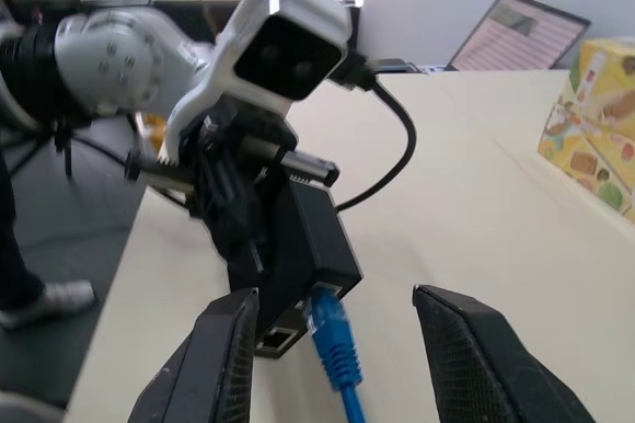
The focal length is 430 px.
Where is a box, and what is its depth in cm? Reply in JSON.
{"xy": [607, 89], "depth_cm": 38.1}
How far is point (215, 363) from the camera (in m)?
0.069
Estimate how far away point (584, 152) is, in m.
0.420
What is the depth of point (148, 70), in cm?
25.3
